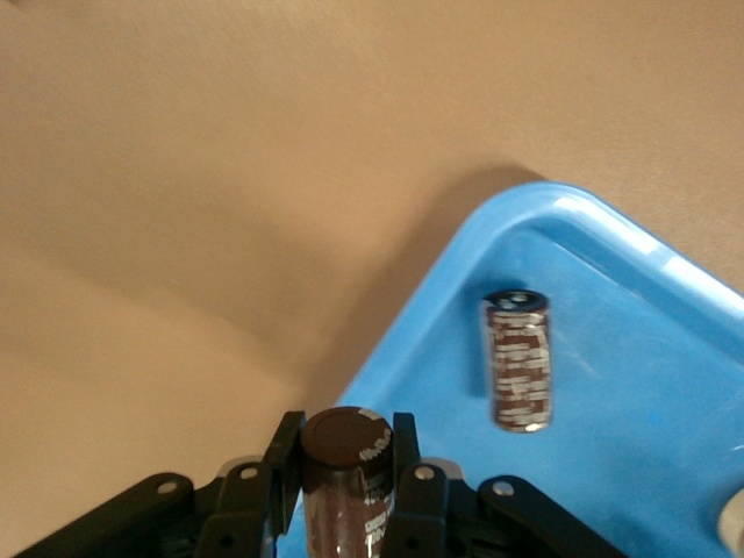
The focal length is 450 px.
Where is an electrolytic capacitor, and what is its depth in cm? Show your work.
Location: (515, 316)
Edges: (515, 289), (520, 431)
Apparent span = sqrt((520 - 515)^2 + (431 - 289)^2) = 142 px
True span: about 6.6 cm
Depth = focal length * true span / apparent span = 450 * 6.6 / 142 = 20.9 cm
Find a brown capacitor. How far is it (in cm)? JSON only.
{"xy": [347, 441], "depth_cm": 13.8}
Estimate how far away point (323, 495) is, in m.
0.132
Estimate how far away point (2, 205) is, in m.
0.227
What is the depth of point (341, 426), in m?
0.144
